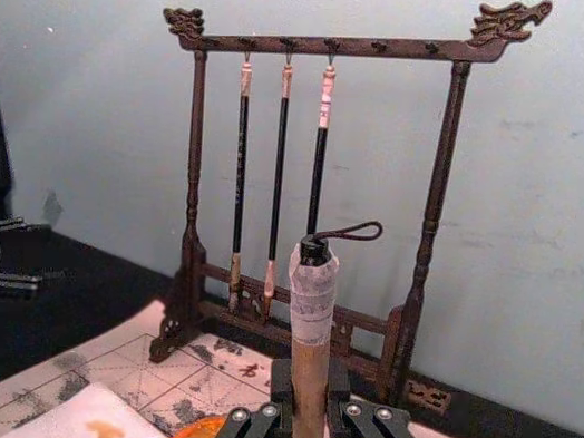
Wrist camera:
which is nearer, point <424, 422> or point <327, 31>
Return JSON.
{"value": "point <424, 422>"}
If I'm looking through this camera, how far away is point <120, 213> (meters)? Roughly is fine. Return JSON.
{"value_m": 0.75}
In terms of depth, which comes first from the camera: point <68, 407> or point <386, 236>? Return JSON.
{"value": "point <68, 407>"}
